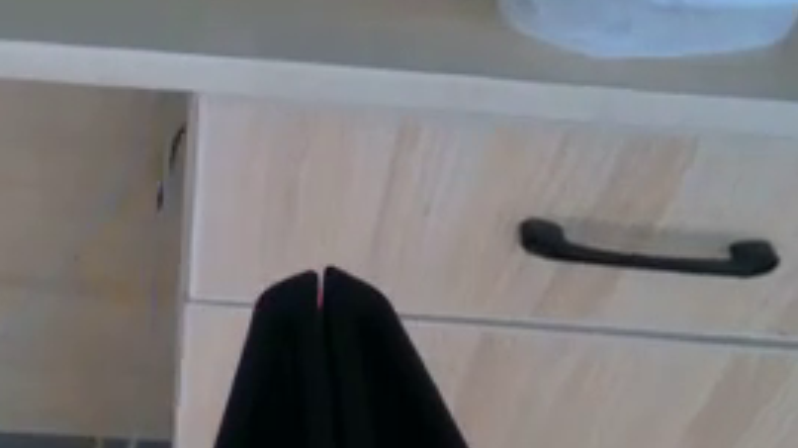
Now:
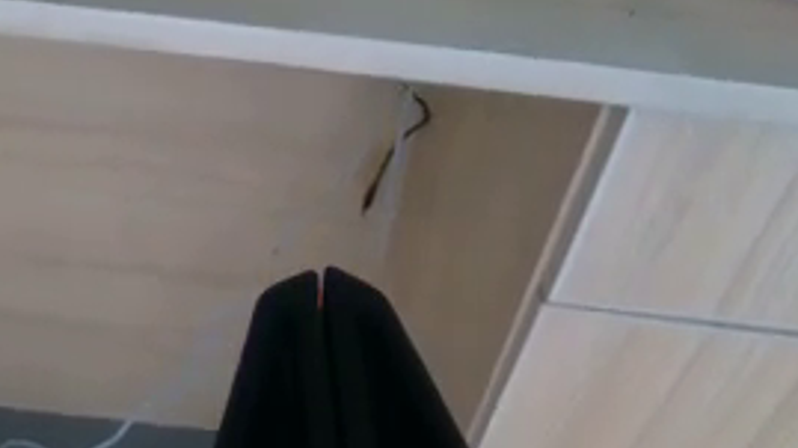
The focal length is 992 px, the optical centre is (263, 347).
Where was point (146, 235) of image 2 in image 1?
out of view
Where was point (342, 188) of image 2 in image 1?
[131, 189]
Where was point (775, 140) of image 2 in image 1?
[358, 122]
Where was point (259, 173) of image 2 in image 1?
[48, 172]
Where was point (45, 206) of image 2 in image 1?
out of view
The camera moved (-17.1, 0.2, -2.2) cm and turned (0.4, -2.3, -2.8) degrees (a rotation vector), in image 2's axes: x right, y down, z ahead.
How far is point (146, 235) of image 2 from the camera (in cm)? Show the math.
In image 1: out of view, so can't triangulate
Depth ≈ 114.5 cm
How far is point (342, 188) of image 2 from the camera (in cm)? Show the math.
In image 1: (131, 189)
Lens distortion: small
Without the rotation = (131, 189) rotated by (-0.4, 2.3, 2.8) degrees = (179, 192)
Shift in x = 179 - 342 = -163 px
Pixels from centre = 179 - 263 = -84 px
Depth = (focal length * move right - pixels from centre * move ahead) / shift = (992 * (-17.1) - (-84) * (-2.2)) / (-163) = (-16963.2 - 184.8) / (-163) = -17148 / (-163) = 105.2 cm
